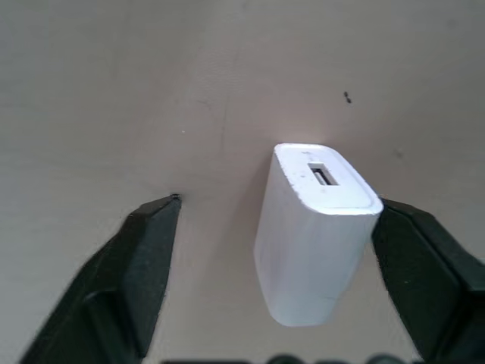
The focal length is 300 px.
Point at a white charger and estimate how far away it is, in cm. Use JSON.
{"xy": [319, 235], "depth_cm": 7.9}
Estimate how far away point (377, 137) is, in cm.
10.9
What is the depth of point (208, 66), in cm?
8.9
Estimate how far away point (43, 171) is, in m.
0.098
